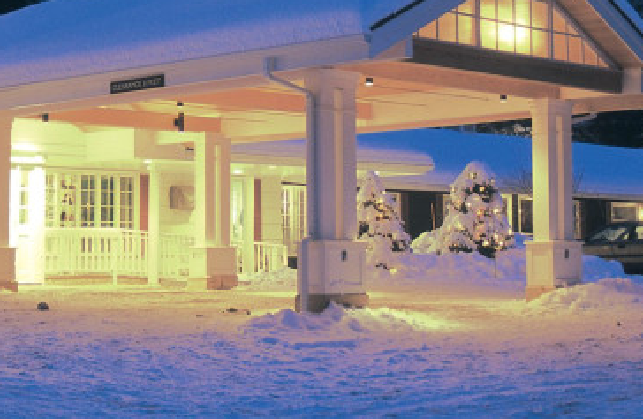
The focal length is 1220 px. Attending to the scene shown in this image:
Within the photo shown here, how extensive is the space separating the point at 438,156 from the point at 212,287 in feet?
57.2

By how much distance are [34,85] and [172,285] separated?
8187 millimetres

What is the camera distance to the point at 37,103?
18.6 metres

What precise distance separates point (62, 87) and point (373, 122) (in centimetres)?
639

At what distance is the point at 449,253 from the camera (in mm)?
28816

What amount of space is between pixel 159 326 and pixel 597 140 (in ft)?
179

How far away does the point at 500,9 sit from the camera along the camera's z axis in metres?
17.1

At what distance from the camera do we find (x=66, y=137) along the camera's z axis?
83.4ft

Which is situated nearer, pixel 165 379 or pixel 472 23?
pixel 165 379

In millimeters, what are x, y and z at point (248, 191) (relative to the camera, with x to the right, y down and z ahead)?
(-1860, -448, 30998)

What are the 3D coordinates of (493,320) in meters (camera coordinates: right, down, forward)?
(2.31, 1.49, 16.92)

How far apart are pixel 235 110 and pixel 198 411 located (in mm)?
12898

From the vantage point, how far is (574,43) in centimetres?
1869

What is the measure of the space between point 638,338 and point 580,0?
5.80 m

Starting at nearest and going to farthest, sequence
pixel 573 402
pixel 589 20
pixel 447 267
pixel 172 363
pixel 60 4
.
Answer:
pixel 573 402 < pixel 172 363 < pixel 589 20 < pixel 60 4 < pixel 447 267

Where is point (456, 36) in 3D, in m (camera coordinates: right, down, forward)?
(1.80, -2.31, 16.37)

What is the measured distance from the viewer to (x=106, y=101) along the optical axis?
18009 mm

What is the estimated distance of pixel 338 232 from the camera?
15.9m

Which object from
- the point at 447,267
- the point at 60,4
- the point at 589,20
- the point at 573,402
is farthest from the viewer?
the point at 447,267

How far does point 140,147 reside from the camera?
2462cm

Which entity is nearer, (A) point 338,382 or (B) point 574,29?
(A) point 338,382

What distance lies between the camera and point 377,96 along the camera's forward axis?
19912 millimetres

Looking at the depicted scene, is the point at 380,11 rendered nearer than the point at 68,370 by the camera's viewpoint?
No
